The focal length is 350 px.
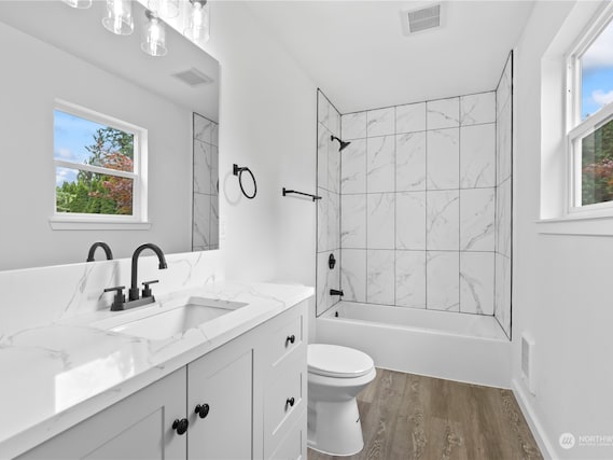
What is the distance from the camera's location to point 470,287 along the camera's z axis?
3379 millimetres

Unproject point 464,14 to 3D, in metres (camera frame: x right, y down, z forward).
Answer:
(0.95, -1.30, 2.12)

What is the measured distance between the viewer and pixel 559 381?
1.63 metres

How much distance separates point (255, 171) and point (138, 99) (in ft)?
2.93

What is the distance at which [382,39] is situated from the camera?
7.78ft

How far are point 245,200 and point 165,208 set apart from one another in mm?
632

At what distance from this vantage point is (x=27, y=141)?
3.05 ft

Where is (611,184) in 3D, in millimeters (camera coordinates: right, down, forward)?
(1202, -179, 1409)

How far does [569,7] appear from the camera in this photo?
60.3 inches

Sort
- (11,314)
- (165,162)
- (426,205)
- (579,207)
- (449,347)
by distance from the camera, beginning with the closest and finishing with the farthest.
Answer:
(11,314)
(165,162)
(579,207)
(449,347)
(426,205)

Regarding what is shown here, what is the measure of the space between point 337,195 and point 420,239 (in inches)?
38.3

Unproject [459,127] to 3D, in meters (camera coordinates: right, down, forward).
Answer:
(1.48, -0.99, 3.40)

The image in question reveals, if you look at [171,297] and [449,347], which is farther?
[449,347]

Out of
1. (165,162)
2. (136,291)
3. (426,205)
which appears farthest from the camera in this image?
(426,205)

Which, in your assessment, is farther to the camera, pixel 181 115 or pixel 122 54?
pixel 181 115

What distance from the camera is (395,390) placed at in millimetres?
2504

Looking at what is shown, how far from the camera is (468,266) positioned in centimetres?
339

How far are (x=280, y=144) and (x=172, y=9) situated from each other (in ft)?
3.79

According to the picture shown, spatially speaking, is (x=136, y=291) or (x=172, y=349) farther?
(x=136, y=291)

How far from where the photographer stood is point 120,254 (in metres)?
1.22

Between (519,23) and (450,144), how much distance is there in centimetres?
130

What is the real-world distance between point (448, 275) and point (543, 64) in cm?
206

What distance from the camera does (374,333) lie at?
2937 mm
